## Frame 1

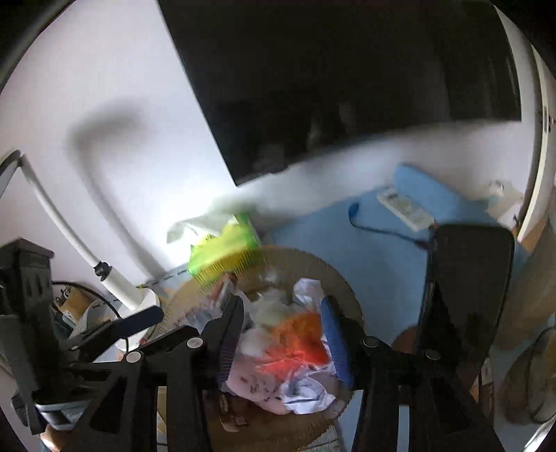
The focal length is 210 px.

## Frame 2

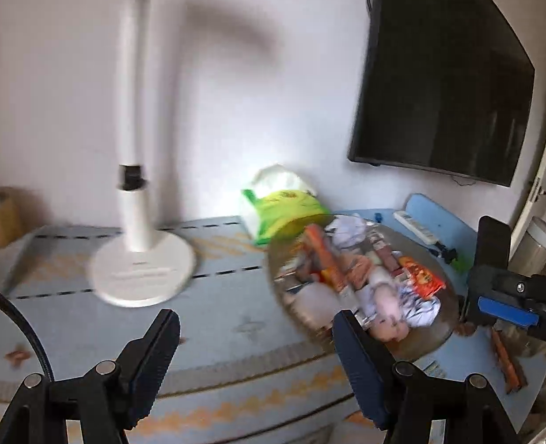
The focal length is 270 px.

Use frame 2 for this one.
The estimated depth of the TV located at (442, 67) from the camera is 0.375 meters.
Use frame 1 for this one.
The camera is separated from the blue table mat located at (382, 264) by 0.288 meters.
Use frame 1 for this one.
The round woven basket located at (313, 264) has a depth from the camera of 0.252 meters.
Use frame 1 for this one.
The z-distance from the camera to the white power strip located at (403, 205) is 0.343 meters.
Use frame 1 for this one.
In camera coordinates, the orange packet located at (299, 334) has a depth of 0.175 meters.
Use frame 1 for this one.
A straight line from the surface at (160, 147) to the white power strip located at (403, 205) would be 0.425 meters long.
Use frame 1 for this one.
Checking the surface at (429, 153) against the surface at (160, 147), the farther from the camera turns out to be the surface at (429, 153).
